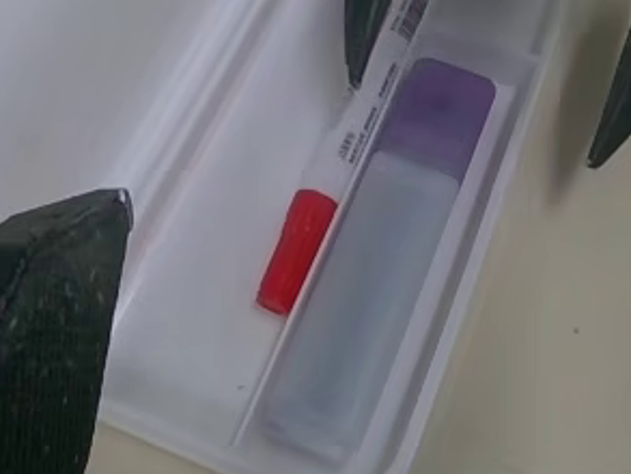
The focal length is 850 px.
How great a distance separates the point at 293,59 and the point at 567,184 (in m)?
0.09

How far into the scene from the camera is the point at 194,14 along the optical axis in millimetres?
238

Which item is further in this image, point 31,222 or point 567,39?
point 567,39

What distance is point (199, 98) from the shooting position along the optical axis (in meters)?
0.24

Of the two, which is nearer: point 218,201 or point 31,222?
point 31,222

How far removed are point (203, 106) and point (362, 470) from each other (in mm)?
110

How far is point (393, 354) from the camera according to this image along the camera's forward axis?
220 millimetres

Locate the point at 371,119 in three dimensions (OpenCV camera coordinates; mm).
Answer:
(16, -33, 235)

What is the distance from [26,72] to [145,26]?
4.1 cm

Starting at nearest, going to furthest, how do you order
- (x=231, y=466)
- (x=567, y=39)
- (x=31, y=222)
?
(x=31, y=222)
(x=231, y=466)
(x=567, y=39)

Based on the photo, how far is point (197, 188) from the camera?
0.24 meters

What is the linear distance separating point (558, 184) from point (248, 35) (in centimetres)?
10.3

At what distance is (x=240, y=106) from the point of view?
25.2 centimetres

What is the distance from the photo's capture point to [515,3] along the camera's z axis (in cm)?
26.4

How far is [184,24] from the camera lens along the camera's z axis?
0.23 metres

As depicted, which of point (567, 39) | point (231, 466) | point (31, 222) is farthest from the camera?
point (567, 39)

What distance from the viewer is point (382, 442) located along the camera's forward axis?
0.22 m

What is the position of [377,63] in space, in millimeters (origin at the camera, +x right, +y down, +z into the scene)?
(18, -51, 244)

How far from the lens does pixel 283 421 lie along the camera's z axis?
0.21 m

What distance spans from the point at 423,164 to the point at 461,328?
0.04 meters

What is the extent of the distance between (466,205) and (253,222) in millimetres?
59

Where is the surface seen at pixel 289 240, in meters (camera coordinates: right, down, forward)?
(-0.007, 0.000, 0.224)
